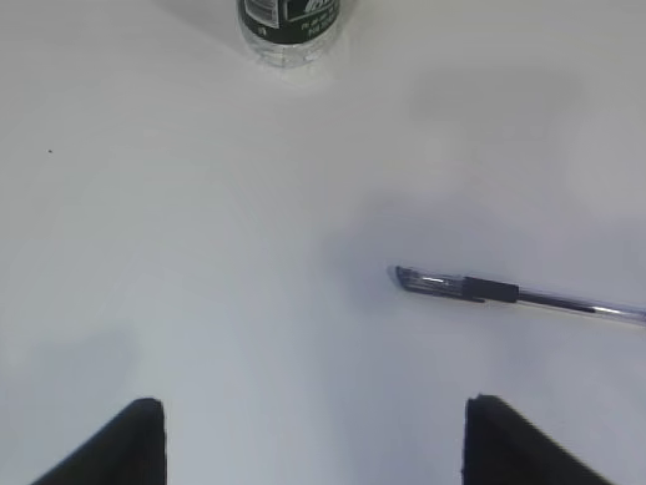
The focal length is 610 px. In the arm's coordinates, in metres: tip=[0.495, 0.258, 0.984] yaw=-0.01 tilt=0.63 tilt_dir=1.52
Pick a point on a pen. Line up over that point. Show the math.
Pen: at (457, 287)
Where the gripper would land: (297, 443)
Gap right in the image ≈ 0.087 m
Gap up in the image ≈ 0.084 m
Image right, in the arm's axes = (cos(yaw), sin(yaw)) = (cos(-0.01), sin(-0.01)) = (1.000, -0.010)
Image up, in the arm's axes = (-sin(yaw), cos(yaw)) = (0.010, 1.000)
Move = gap right · image right + gap up · image up = 0.087 · (1.000, -0.010) + 0.084 · (0.010, 1.000) = (0.088, 0.083) m
Target = tip + move = (0.495, 0.258) + (0.088, 0.083) = (0.583, 0.341) m
Length of the move = √(0.088² + 0.083²) = 0.121 m
Lined up to begin with (within 0.02 m)? 0.121 ≥ 0.02, so no
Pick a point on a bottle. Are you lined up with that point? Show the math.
Bottle: at (291, 31)
Where the gripper would land: (297, 443)
Gap right in the image ≈ -0.007 m
Gap up in the image ≈ 0.220 m
Image right, in the arm's axes = (cos(yaw), sin(yaw)) = (cos(-0.01), sin(-0.01)) = (1.000, -0.010)
Image up, in the arm's axes = (-sin(yaw), cos(yaw)) = (0.010, 1.000)
Move = gap right · image right + gap up · image up = -0.007 · (1.000, -0.010) + 0.220 · (0.010, 1.000) = (-0.005, 0.220) m
Target = tip + move = (0.495, 0.258) + (-0.005, 0.220) = (0.490, 0.478) m
Length of the move = √((-0.005)² + 0.220²) = 0.220 m
Lined up (within 0.02 m)? 0.220 ≥ 0.02, so no
